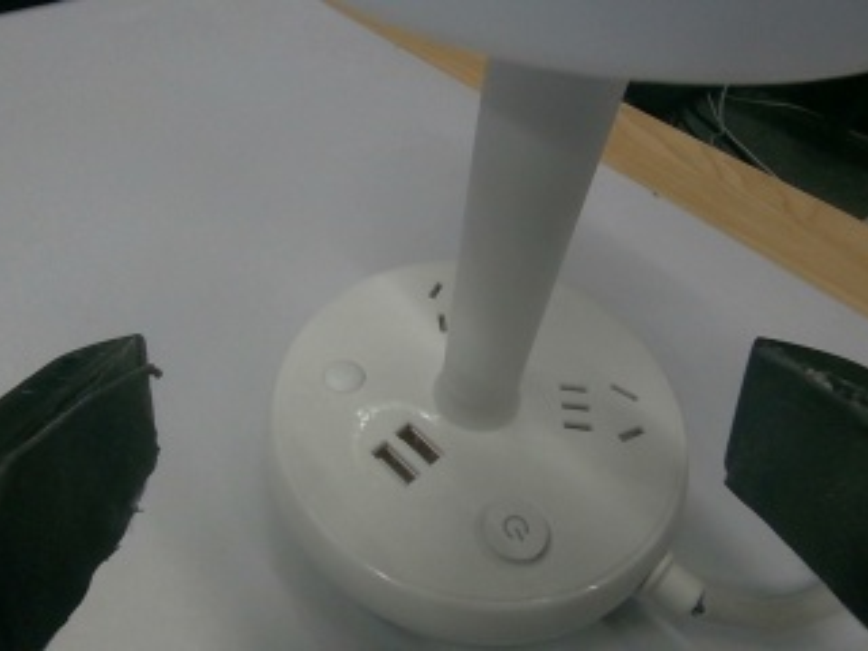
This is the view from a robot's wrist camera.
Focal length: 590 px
The true width of the round button located at x=516, y=533 is 1.5 cm.
The estimated depth of the round button located at x=516, y=533 from the camera is 13.9 cm.
